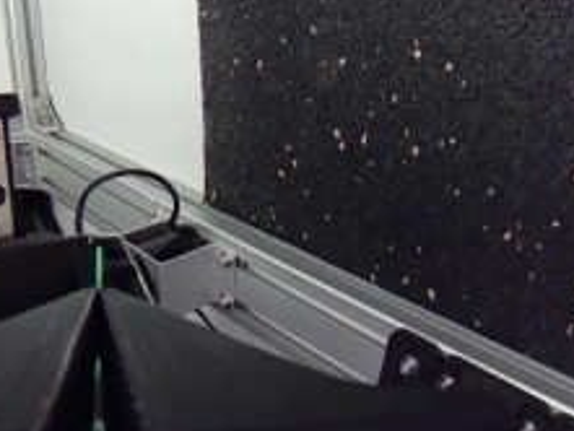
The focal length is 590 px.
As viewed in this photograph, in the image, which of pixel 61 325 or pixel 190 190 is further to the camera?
pixel 190 190

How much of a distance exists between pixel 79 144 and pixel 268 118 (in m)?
0.341

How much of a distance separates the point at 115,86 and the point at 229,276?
0.848ft

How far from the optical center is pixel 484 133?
315 mm

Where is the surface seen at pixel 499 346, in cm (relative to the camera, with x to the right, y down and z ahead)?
(13.5, 8.1, 34.4)

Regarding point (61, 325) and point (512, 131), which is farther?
point (512, 131)

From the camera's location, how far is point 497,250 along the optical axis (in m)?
0.331

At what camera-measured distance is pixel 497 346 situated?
1.134 feet

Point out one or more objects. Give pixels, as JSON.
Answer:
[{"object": "green tie", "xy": [99, 266]}]

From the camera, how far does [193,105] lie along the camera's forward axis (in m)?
0.507

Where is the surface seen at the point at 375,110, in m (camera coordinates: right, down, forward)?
(0.057, -0.063, 0.364)

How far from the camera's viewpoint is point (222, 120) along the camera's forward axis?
1.548 feet

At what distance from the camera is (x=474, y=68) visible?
30.7 cm

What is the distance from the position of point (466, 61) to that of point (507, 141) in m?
0.048

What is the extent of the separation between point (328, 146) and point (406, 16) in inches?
4.31

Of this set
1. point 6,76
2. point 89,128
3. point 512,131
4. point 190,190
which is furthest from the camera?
point 6,76

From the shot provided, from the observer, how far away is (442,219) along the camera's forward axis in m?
0.353

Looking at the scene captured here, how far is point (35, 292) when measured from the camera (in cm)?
16.0
